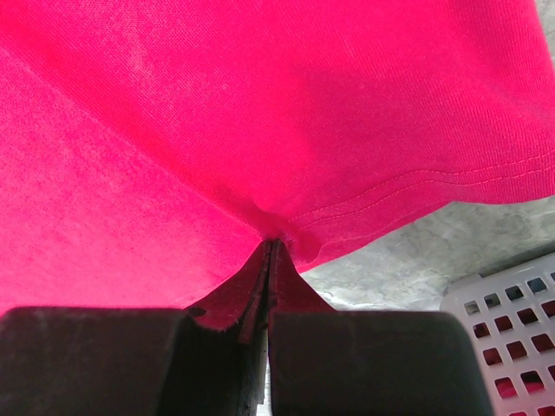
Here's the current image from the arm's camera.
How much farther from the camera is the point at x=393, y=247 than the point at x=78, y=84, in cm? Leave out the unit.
7.1
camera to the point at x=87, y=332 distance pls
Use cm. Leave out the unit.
3.2
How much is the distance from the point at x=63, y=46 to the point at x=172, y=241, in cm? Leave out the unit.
8.8
